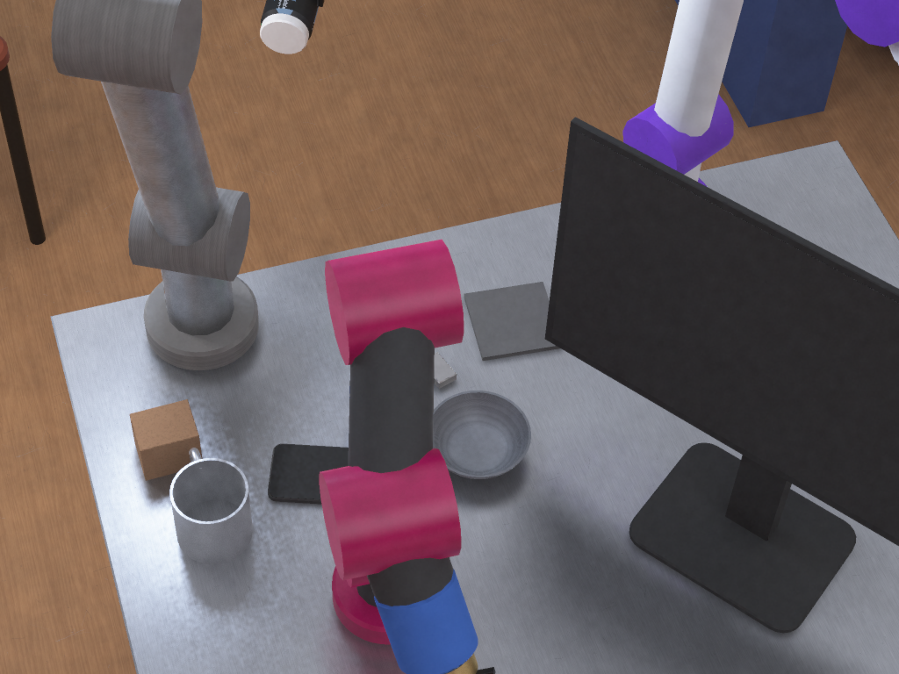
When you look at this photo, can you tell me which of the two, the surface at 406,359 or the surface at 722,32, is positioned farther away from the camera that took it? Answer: The surface at 722,32
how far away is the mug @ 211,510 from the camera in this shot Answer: Approximately 2.07 m
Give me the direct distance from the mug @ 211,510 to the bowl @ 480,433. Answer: Approximately 0.33 m
